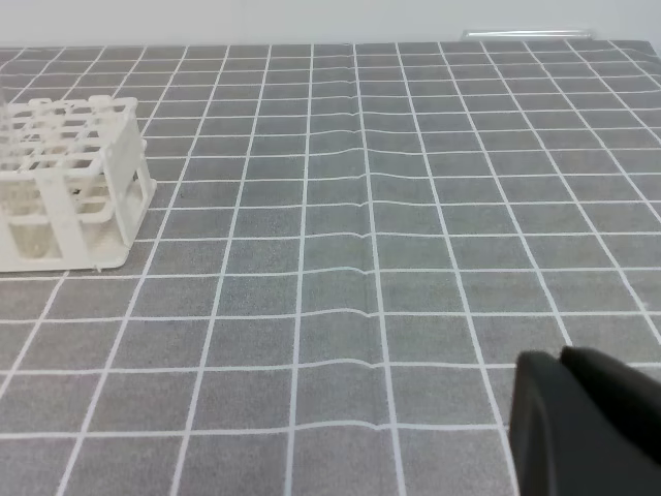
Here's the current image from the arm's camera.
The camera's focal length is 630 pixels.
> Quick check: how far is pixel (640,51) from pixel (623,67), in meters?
About 0.064 m
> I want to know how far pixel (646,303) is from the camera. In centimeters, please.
About 34.9 cm
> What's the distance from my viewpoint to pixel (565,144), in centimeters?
About 50.7 cm
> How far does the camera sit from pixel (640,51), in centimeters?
About 68.1 cm
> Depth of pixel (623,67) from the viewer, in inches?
About 25.2 in
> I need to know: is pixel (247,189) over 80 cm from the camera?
No
